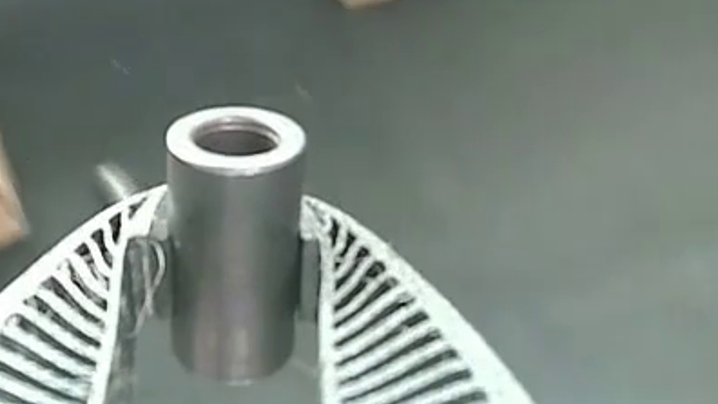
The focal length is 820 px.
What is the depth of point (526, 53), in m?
0.40
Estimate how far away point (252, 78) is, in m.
0.43
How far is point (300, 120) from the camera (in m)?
0.41
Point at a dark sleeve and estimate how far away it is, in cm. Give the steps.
Position in the image: (232, 247)
Edges: (235, 107), (235, 383)
Size in the image = 383 - 107 = 276 px
True size ≈ 4.2 cm
Distance = focal length * true size / size in the image = 820 * 4.2 / 276 = 12.5 cm
